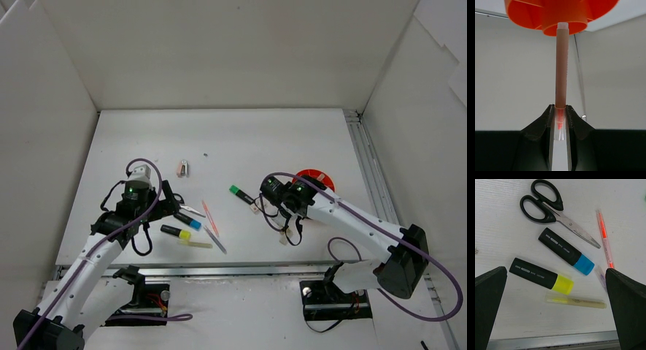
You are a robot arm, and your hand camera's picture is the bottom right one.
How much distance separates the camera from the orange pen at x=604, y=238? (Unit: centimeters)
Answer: Roughly 29.3 cm.
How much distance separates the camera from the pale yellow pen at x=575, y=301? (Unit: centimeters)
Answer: Roughly 28.7 cm.
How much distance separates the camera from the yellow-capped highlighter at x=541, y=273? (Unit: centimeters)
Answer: Roughly 25.5 cm.
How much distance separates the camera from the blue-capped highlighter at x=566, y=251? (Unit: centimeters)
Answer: Roughly 26.4 cm.
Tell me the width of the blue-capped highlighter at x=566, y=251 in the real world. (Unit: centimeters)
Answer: I'd say 2.7 cm.
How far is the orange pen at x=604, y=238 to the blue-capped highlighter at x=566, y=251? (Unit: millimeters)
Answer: roughly 79 mm
